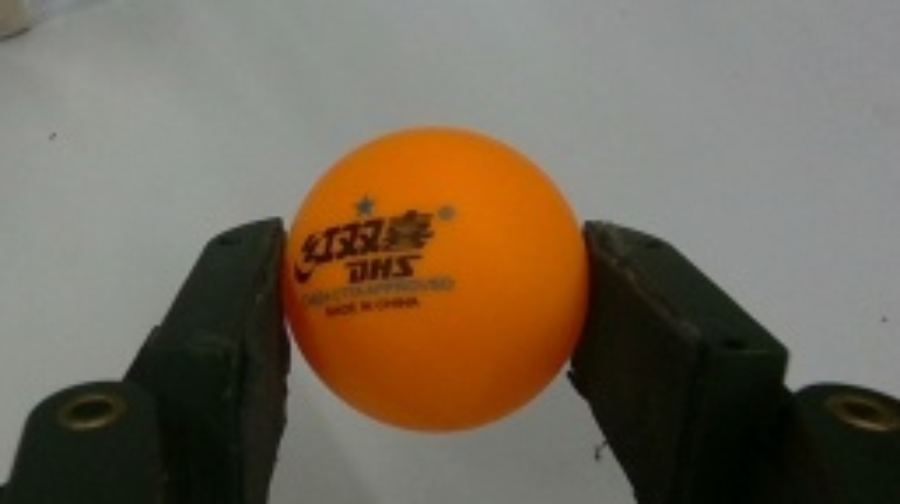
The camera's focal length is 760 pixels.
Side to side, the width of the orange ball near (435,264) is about 31 mm.
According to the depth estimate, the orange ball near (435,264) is 69 mm from the camera.
